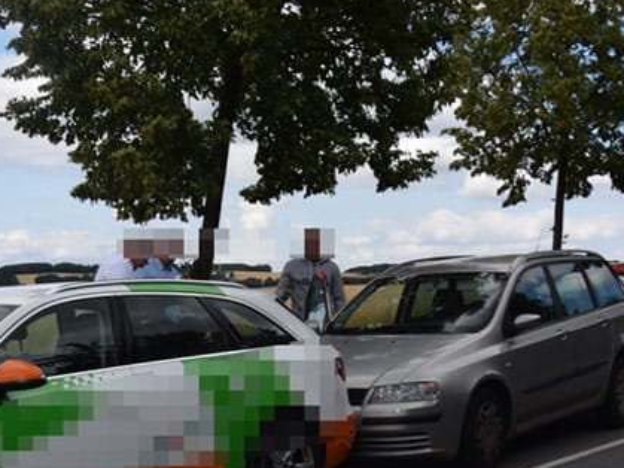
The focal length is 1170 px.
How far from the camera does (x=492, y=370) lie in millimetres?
9117

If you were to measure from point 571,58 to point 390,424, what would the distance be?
16.2m

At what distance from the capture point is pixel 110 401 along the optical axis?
6154 millimetres

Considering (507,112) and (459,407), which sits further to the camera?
(507,112)

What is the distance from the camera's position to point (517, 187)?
24.6 m

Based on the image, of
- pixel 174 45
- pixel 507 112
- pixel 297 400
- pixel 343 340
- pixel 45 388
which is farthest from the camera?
pixel 507 112

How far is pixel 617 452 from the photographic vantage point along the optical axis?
10.2 m

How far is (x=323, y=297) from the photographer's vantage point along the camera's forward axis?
12.4 m

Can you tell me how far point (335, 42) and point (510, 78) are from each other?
785 centimetres

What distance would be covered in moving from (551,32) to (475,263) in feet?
44.4

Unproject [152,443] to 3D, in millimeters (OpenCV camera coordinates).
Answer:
(-883, 1162, 6396)

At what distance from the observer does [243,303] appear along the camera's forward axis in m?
7.45

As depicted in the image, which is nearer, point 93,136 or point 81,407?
point 81,407

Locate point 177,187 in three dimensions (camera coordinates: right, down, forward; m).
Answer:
(-1.76, -0.62, 15.19)

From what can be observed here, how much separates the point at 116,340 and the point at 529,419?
4524mm

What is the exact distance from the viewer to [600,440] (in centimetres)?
1089

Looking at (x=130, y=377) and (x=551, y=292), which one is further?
(x=551, y=292)

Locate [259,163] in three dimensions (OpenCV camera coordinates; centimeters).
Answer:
(-77, -103, 1709)

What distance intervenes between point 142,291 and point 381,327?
3825 mm

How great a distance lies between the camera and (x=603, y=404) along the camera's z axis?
11.4 metres

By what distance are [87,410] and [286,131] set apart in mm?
10963

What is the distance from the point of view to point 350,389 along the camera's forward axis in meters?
8.66

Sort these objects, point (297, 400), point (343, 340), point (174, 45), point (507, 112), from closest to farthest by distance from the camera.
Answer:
point (297, 400) → point (343, 340) → point (174, 45) → point (507, 112)
